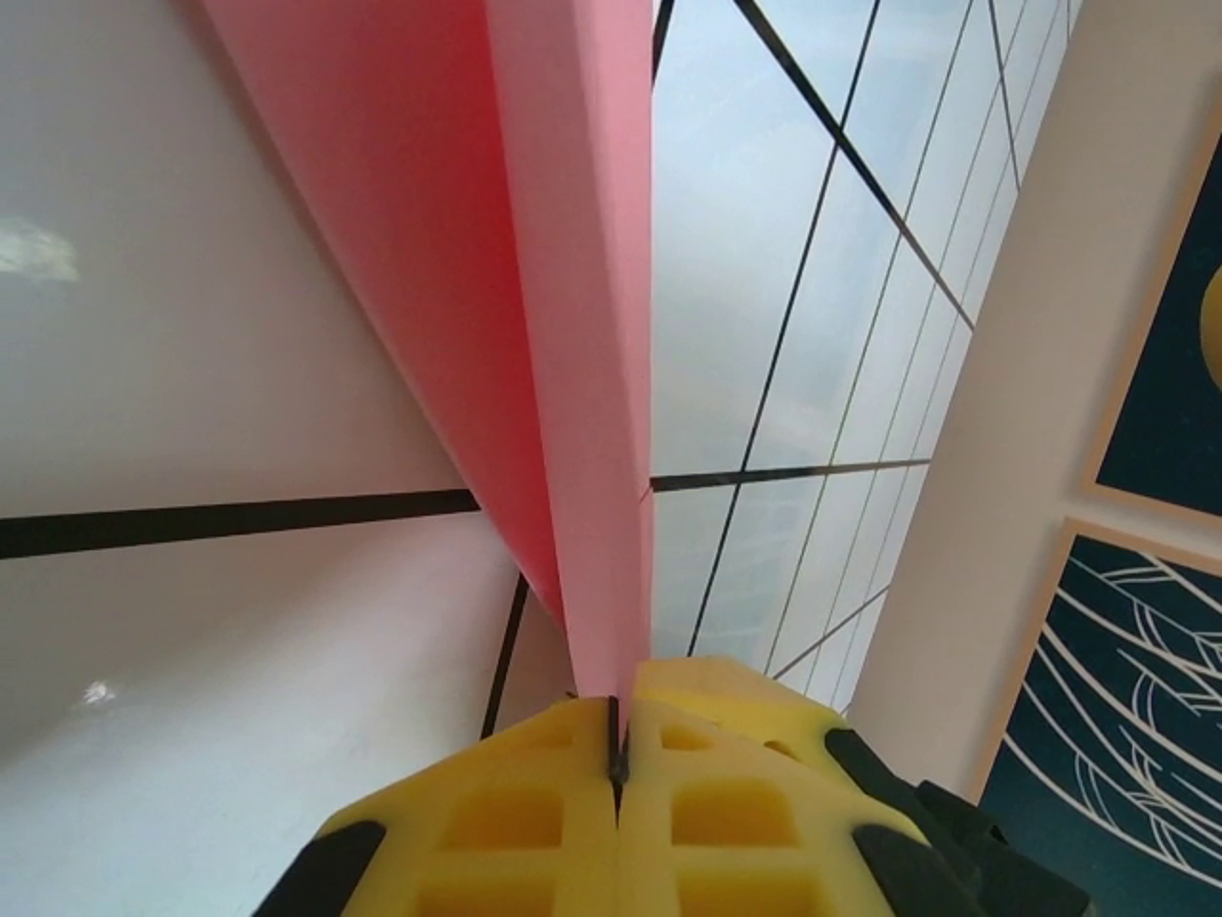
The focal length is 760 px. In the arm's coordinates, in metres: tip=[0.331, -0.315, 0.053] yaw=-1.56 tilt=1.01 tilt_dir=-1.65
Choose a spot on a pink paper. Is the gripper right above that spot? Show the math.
Pink paper: pixel (545, 325)
Spot straight below the gripper: (382, 614)
Gap right in the picture ≈ 0.022 m
Gap up in the picture ≈ 0.042 m
Picture right, in the arm's axes = (cos(yaw), sin(yaw)) = (cos(-1.56), sin(-1.56)) = (0.011, -1.000)
Picture up, in the arm's axes = (-sin(yaw), cos(yaw)) = (1.000, 0.011)
Move = gap right × picture right + gap up × picture up = 0.022 × (0.011, -1.000) + 0.042 × (1.000, 0.011) = (0.042, -0.022) m
New position = tip + move = (0.331, -0.315) + (0.042, -0.022) = (0.373, -0.337) m
Distance to move = √(0.042² + (-0.022)²) = 0.047 m
Lined up (within 0.02 m)? 0.047 ≥ 0.02, so no
